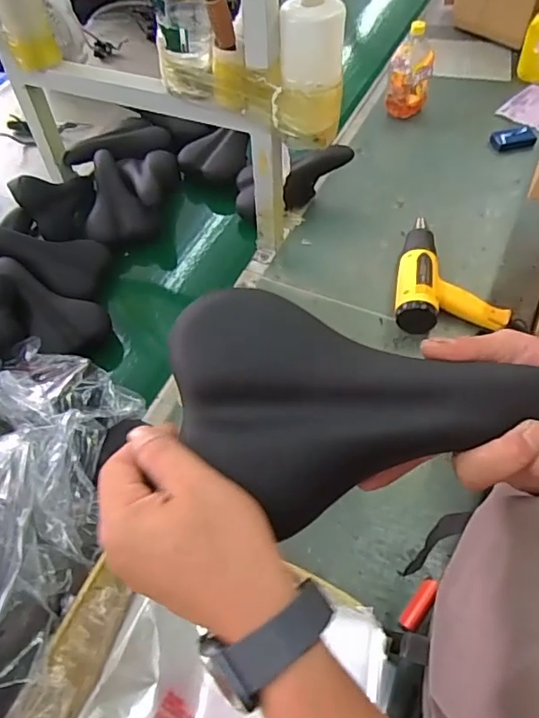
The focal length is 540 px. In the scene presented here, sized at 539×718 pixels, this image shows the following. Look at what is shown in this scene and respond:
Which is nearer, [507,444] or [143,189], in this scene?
[507,444]

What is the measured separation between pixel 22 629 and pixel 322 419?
424mm

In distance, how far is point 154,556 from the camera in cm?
27.4

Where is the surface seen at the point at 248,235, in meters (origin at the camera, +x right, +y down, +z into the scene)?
(-0.048, -0.280, 1.222)

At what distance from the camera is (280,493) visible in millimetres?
329

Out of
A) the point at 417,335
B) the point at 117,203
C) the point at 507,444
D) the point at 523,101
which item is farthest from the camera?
the point at 523,101

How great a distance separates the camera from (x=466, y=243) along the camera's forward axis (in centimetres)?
108.8

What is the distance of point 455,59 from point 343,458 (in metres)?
1.517

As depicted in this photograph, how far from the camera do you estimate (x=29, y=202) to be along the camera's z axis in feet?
3.659

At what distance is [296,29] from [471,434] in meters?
0.688

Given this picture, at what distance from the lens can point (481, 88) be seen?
142.8 centimetres

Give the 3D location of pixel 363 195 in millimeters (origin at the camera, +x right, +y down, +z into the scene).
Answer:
(202, -352, 1169)

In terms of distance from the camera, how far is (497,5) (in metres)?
1.461

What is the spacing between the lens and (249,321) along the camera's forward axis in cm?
35.5

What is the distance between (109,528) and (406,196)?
105.7cm

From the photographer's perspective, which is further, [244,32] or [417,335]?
[417,335]

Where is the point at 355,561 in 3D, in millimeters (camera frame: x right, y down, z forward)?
(118, 280, 745)

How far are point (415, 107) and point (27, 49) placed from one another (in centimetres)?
88.5

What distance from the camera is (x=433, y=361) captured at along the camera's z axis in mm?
341

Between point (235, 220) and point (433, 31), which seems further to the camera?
point (433, 31)

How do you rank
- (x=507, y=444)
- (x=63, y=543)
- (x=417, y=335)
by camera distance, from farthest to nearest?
(x=417, y=335) → (x=63, y=543) → (x=507, y=444)

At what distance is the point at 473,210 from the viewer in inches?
44.90

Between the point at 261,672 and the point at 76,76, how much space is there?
3.531ft
